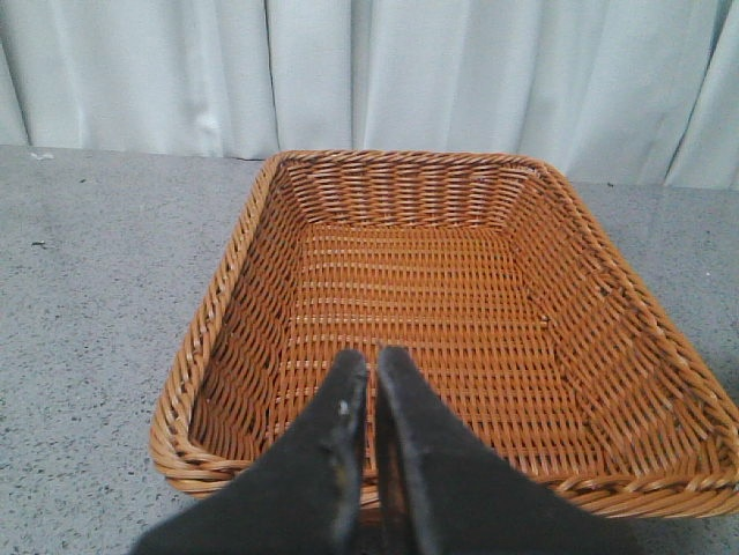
**Question:** Relative to the hand, does the brown basket at <470, 260> fall on the left or right?
**Answer:** right

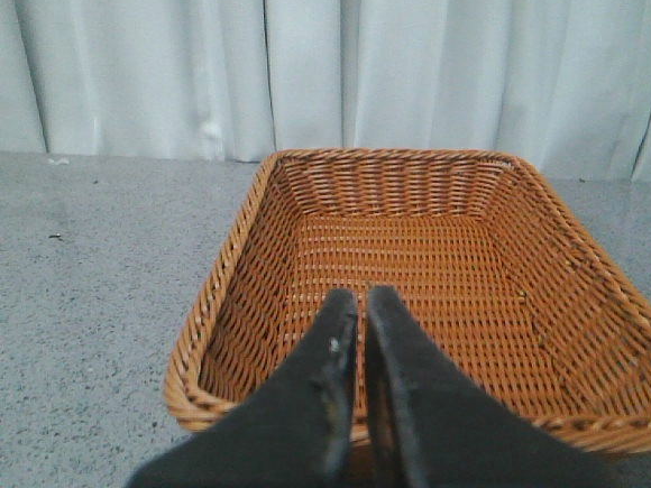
**Question:** Relative to the hand, does the brown basket at <489, 260> fall on the left or right?
**Answer:** right

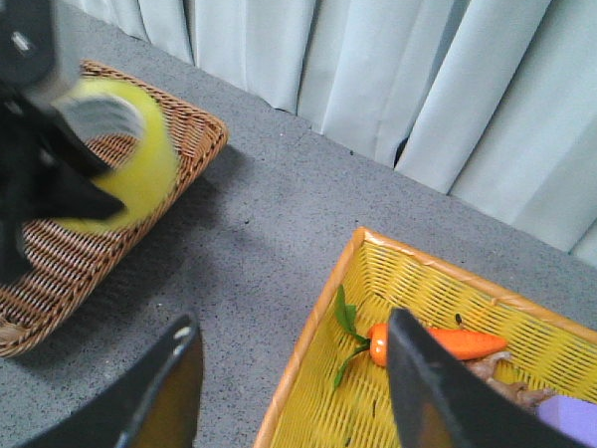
**Question:** Relative to the hand, does the brown basket at <11, 318> fall on the left or right?
**Answer:** left

